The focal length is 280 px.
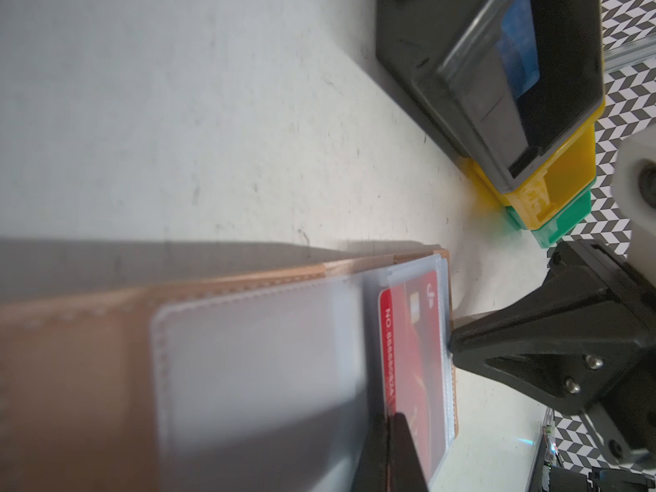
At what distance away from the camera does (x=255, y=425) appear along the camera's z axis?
0.227ft

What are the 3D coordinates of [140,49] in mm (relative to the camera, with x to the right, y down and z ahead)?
(-32, -32, 57)

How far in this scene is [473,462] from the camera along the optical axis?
191mm

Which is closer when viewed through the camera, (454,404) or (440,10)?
(440,10)

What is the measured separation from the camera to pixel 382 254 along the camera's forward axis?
0.110 metres

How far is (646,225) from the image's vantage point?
0.096 m

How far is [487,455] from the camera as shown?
21.8 cm

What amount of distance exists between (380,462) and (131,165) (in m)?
0.078

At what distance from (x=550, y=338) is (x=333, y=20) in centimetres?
15.0

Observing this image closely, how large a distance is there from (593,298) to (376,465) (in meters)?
0.132

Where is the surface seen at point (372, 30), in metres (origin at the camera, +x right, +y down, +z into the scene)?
(0.018, -0.077, 0.111)

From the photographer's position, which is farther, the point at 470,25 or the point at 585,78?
the point at 585,78

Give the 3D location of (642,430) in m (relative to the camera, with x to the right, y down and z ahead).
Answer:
(0.148, 0.082, 0.108)

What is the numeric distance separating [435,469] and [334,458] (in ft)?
0.268

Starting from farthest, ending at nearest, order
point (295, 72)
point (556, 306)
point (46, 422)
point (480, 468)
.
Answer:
point (480, 468)
point (556, 306)
point (295, 72)
point (46, 422)

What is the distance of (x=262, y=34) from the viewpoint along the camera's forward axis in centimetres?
7.4

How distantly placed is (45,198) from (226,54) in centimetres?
4.2

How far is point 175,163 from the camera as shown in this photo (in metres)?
0.059

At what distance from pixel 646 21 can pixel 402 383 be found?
34.94 inches

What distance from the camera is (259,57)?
7.3 centimetres

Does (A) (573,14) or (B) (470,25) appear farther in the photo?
(A) (573,14)

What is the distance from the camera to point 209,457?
0.063 m

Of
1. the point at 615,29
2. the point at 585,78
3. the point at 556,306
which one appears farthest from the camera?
the point at 615,29
